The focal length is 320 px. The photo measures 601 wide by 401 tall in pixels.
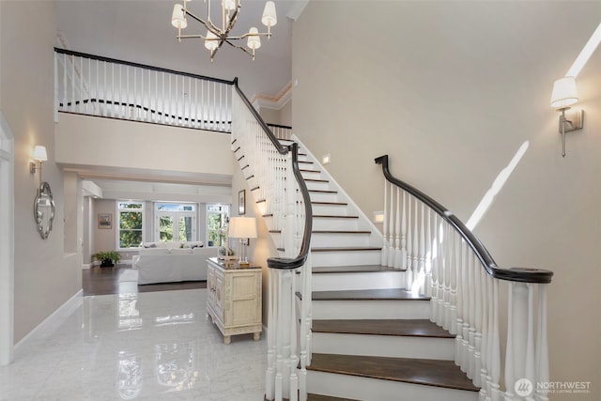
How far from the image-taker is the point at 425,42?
3258 millimetres

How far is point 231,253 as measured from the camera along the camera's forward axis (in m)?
5.54

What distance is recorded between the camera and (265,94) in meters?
9.78

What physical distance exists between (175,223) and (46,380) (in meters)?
11.3

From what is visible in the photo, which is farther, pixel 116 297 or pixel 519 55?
pixel 116 297

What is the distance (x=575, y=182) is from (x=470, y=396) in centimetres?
151

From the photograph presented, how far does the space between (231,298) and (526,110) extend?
3.48 metres

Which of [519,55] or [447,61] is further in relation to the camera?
[447,61]

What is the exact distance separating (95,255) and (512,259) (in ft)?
41.8

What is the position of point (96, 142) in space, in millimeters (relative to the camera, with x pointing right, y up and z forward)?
(-3463, 987, 5445)

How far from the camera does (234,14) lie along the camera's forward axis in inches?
124

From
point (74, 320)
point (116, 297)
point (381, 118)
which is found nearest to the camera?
point (381, 118)

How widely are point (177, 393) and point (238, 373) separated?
0.59 m

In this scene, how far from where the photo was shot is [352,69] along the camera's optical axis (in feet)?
15.1

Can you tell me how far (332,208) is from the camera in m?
4.43

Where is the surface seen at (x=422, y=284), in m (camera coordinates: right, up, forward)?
(1.13, -0.77, 2.98)

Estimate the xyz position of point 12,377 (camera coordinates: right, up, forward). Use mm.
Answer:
(-2723, -1679, 3039)

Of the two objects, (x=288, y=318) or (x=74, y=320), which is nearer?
(x=288, y=318)

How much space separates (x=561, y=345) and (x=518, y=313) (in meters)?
0.56

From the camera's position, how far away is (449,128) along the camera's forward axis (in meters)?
2.93

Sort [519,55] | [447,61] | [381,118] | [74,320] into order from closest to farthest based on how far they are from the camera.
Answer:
[519,55] → [447,61] → [381,118] → [74,320]

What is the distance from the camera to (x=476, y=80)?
267cm

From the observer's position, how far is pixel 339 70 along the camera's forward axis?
195 inches
